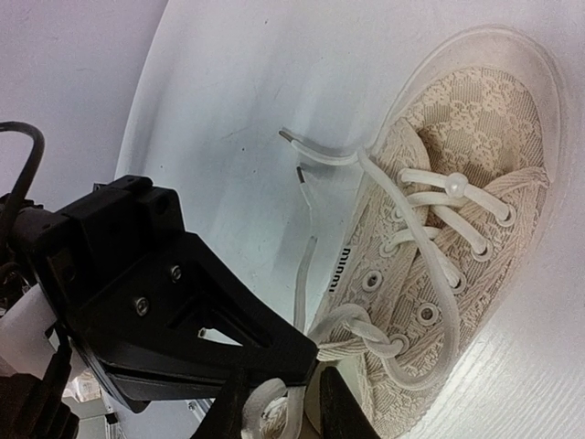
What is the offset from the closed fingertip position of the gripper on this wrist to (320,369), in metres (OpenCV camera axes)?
(0.012, 0.012, 0.030)

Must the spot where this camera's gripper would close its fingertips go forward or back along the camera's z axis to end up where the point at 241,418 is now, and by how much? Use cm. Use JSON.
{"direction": "back", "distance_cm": 1.8}

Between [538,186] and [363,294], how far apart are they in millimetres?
81

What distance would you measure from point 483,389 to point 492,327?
1.47 inches

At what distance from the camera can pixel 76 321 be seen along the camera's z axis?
0.090 meters

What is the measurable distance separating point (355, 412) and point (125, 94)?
0.621 m

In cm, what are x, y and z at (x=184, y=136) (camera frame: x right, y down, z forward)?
(-12.4, -10.1, 36.0)

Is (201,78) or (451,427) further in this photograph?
(201,78)

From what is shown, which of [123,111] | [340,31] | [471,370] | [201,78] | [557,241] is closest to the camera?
[557,241]

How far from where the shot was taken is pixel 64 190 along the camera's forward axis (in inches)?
20.33

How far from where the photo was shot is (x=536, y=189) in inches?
3.59

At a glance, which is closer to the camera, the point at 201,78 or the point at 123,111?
the point at 201,78

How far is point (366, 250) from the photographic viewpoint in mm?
129

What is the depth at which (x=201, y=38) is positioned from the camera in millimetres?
351

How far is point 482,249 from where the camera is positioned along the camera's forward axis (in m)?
0.100

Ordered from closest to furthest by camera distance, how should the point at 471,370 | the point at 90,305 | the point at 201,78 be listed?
the point at 90,305 → the point at 471,370 → the point at 201,78

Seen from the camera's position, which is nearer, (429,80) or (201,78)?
(429,80)

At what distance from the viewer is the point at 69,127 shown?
472 millimetres

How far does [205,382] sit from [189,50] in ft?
1.343

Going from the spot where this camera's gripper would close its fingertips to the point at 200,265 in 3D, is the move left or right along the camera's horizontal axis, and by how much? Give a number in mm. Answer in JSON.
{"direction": "left", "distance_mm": 37}

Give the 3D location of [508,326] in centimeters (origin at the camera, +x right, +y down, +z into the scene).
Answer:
(11.7, 5.6, 13.1)

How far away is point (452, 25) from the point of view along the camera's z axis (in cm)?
15.0

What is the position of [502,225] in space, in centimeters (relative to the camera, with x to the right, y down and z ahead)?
(8.0, 0.2, 9.8)

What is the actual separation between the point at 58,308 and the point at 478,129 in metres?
0.187

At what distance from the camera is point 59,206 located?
0.521 metres

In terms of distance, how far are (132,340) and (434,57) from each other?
0.535ft

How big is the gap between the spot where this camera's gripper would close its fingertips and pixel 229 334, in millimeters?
43
